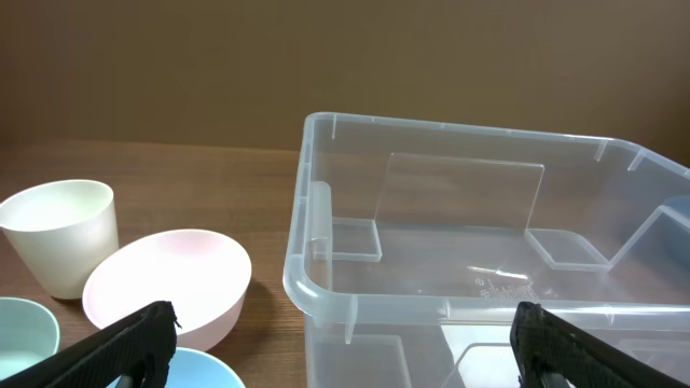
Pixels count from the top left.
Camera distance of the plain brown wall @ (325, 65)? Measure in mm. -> 545
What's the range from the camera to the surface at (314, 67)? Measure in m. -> 0.545
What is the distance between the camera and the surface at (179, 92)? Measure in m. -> 0.543
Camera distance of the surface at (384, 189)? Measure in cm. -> 41.5
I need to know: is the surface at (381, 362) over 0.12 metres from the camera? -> Yes
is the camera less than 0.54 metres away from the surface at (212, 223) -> Yes
